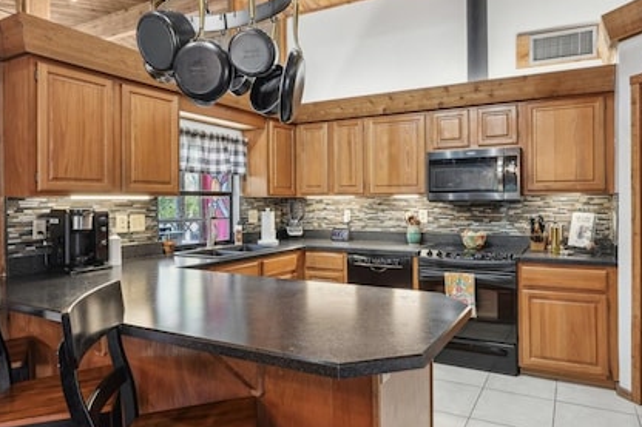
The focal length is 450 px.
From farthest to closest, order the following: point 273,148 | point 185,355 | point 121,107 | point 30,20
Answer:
point 273,148
point 121,107
point 30,20
point 185,355

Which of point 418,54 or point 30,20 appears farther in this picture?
point 418,54

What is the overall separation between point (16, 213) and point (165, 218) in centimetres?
125

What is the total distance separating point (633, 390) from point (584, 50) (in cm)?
274

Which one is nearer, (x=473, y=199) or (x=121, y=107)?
(x=121, y=107)

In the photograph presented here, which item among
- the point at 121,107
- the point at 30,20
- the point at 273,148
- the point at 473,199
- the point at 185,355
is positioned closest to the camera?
the point at 185,355

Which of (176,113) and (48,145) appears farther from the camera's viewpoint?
(176,113)

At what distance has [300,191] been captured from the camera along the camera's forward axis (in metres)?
4.94

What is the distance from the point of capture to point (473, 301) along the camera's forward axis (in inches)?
141

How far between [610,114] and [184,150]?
3522mm

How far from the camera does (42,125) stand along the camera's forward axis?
2.70 m

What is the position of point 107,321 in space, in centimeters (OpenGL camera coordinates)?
(-70, -35, -159)

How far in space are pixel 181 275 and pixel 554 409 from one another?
8.27ft

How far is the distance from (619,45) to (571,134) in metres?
0.75

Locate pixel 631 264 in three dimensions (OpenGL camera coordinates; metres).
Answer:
(2.10, -0.34, -2.93)

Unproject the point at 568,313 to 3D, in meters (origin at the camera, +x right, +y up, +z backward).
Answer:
(1.84, -0.74, -3.28)

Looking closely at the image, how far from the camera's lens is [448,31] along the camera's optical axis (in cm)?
436

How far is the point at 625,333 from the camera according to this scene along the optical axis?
3.02 m

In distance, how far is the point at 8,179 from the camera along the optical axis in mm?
2778

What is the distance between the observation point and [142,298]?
7.04ft

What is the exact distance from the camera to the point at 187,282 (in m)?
2.52

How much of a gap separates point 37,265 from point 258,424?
83.1 inches

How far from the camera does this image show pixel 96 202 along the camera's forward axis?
342 centimetres
